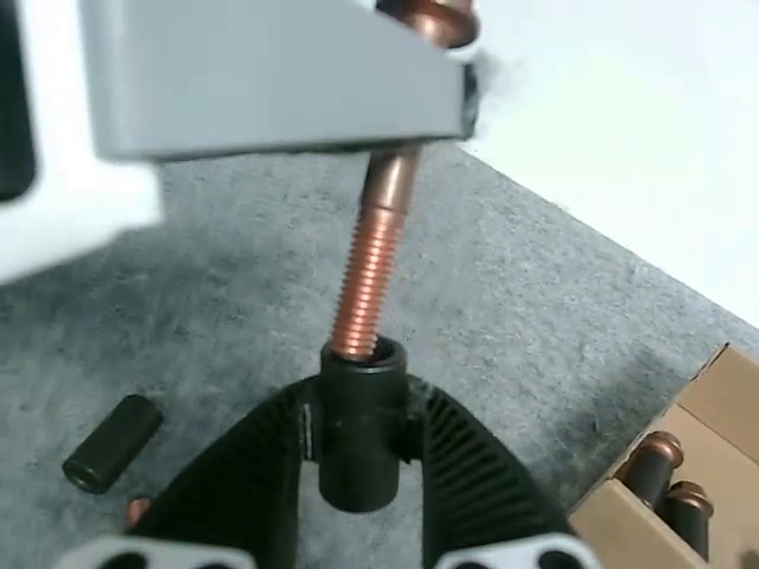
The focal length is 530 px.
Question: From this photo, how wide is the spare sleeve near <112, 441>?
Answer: about 0.017 m

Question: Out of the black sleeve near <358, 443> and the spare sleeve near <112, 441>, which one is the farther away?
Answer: the spare sleeve

